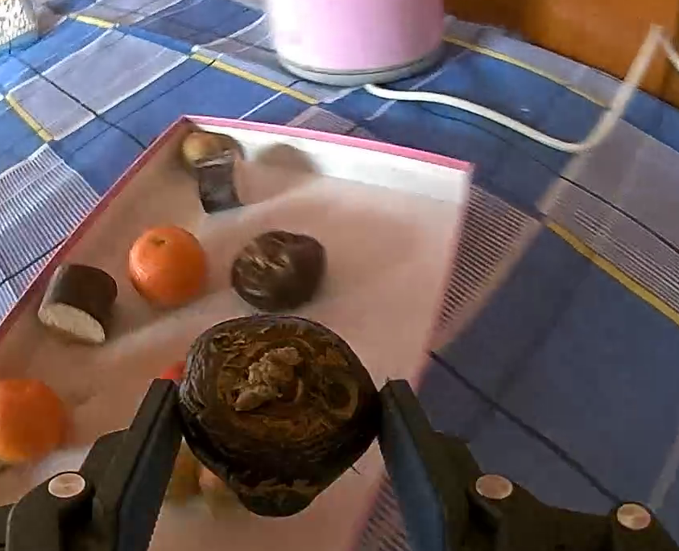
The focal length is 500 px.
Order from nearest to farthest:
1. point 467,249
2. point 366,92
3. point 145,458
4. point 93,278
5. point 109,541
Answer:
point 109,541, point 145,458, point 93,278, point 467,249, point 366,92

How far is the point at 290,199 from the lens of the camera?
280 mm

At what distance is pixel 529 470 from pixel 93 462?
0.171 metres

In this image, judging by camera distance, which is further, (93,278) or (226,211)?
(226,211)

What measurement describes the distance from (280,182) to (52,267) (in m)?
0.140

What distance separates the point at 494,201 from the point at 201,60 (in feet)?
0.965

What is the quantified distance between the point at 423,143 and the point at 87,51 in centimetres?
40.6

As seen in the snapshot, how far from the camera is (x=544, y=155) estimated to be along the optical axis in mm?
299

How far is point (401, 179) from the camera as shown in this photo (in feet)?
0.883

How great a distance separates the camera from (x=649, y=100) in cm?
33.5

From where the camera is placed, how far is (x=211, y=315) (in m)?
0.233

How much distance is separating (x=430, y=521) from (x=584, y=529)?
0.094 ft

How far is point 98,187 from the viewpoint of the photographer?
306mm

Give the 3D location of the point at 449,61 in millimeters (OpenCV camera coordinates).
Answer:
(94, -172, 371)

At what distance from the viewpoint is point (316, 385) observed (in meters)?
0.109

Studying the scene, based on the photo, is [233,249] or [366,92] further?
[366,92]

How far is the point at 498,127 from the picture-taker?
315 millimetres

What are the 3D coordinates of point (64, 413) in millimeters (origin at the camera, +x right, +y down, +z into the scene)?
(-121, 64, 190)

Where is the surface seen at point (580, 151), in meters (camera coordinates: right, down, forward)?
(0.166, -0.082, 0.302)

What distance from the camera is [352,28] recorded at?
1.050 feet

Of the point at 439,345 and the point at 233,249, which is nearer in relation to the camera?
the point at 439,345

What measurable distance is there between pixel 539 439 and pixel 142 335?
191 millimetres

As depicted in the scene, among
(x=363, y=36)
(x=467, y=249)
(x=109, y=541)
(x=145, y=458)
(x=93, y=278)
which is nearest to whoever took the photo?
(x=109, y=541)
